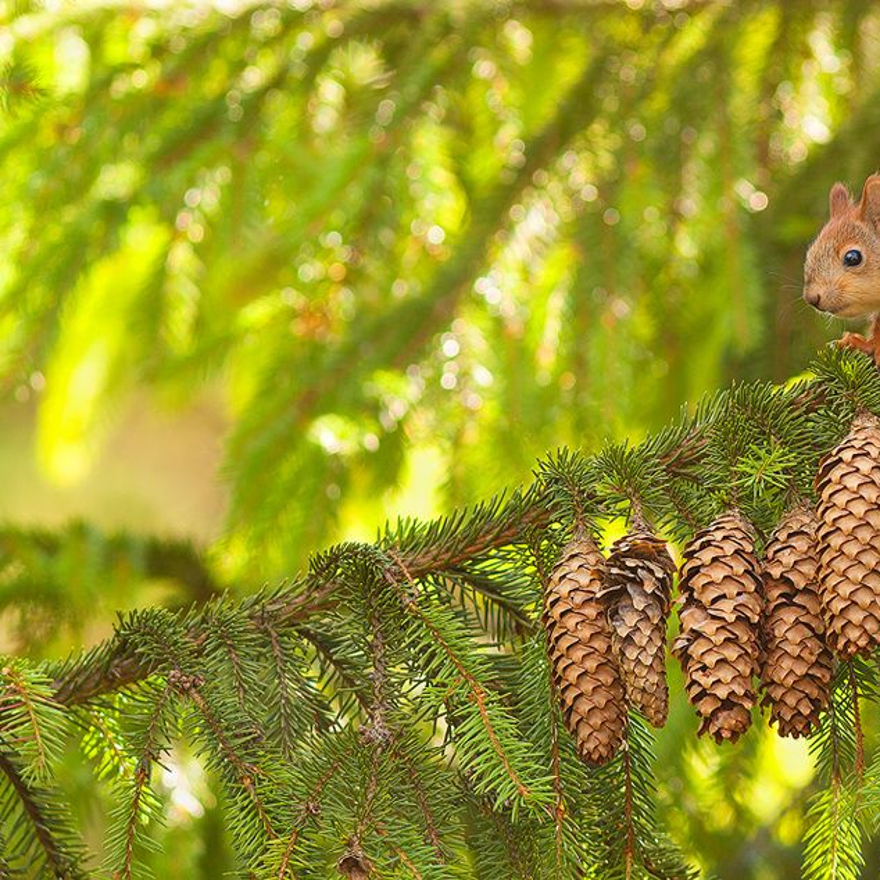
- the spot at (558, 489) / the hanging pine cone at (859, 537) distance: 6.5 inches
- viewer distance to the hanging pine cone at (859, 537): 35.1 inches
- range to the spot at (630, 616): 35.2 inches
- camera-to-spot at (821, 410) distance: 39.1 inches
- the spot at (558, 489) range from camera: 38.1 inches
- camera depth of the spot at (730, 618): 35.1 inches
